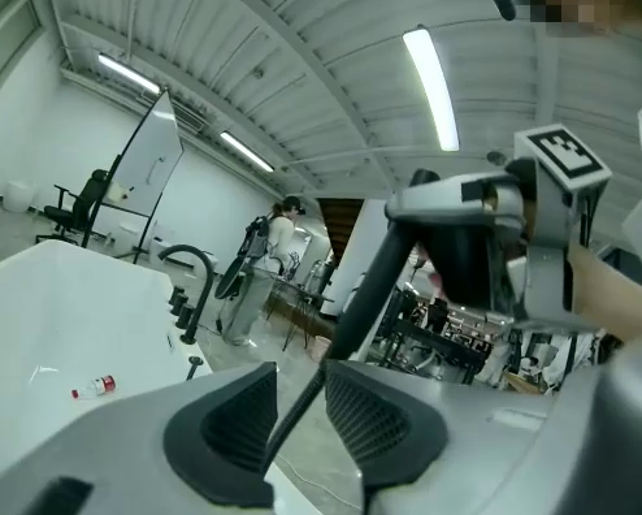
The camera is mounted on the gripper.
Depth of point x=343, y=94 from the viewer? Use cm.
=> The camera is 184.0 centimetres from point x=343, y=94.
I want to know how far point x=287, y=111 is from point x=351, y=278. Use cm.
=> Best guess: 287.4 centimetres.
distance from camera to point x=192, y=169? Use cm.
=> 349.5 centimetres or so.
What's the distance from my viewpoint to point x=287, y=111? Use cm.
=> It's about 239.9 centimetres away.
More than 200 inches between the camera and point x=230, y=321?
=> no
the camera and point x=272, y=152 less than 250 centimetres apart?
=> no
